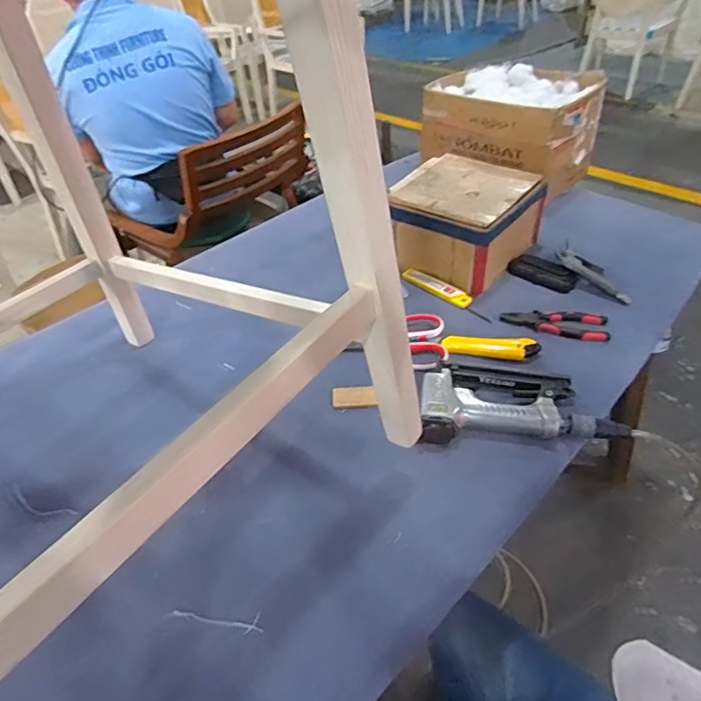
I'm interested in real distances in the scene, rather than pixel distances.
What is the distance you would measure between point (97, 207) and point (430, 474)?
55.5 centimetres

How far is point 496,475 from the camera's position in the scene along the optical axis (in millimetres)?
633

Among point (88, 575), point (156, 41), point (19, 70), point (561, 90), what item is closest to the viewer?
point (88, 575)

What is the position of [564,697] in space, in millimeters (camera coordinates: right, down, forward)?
(253, 411, 619)

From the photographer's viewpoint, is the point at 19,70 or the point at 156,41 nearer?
the point at 19,70

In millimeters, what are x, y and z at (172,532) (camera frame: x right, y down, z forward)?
(-197, 201, 577)

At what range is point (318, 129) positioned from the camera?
386 millimetres

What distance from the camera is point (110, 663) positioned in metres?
0.478

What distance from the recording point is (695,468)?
1.478 m

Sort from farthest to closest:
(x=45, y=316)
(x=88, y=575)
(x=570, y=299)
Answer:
(x=45, y=316)
(x=570, y=299)
(x=88, y=575)

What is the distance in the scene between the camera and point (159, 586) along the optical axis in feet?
1.745

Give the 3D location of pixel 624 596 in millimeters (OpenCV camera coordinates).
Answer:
(642, 575, 1223)

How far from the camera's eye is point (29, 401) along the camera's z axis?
2.455 feet

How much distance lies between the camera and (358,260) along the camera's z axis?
441 millimetres

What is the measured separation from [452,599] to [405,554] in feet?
0.206

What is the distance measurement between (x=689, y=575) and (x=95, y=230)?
1.456 meters

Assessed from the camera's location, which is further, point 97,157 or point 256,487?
point 97,157

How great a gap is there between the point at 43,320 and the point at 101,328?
36.41 inches

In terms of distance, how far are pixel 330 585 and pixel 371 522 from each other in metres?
0.077

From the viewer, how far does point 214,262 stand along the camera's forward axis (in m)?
1.025

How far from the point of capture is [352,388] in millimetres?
724

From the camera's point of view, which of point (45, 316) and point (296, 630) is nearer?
point (296, 630)

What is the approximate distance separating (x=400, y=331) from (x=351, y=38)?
240 mm
